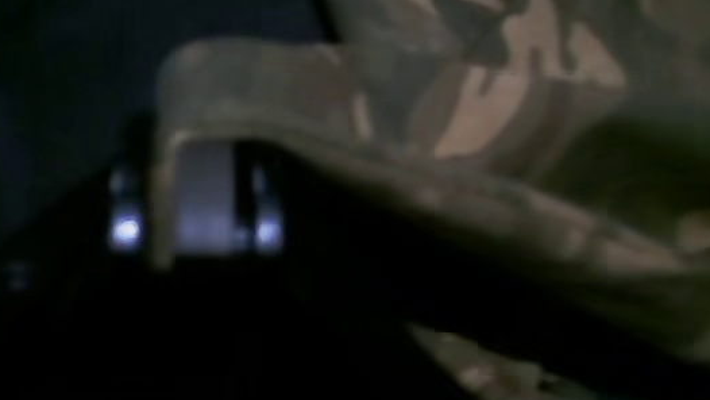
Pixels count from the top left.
Question: How far off is the point at [382, 16] from whoever took this picture, in millimeters? Roughly is fine.
Answer: 270 millimetres

Question: Give the depth of the point at [165, 19] relative to the camera. Answer in millimeters. Roughly is fine.
Answer: 305 millimetres

Question: does the point at [204, 34] sit further than 490 millimetres away from the lens
Return a boolean.
Answer: false

Question: How far do you reckon the point at [204, 34] is from the point at [382, 16], in millimeters? Roughly is fine.
Answer: 76 millimetres

Question: how far away is the point at [57, 97] from the camera in this shot
Answer in millimeters. Roughly is fine.
Answer: 300 millimetres

Question: Could you tell me how far apart the point at [108, 122] and the point at [165, 19] really are, in millimeters? Roughly is fine.
Answer: 51 millimetres

